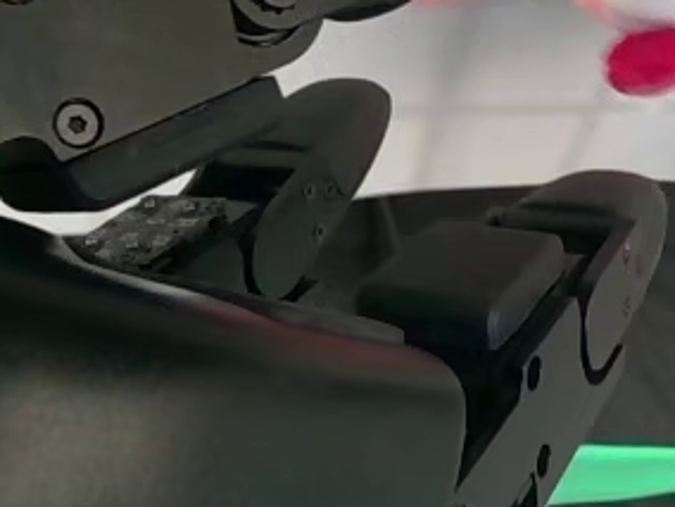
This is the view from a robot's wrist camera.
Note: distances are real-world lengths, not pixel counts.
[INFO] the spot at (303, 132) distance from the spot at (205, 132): 45 mm
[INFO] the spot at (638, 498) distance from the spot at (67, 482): 1116 mm
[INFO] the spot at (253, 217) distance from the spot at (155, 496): 58 mm
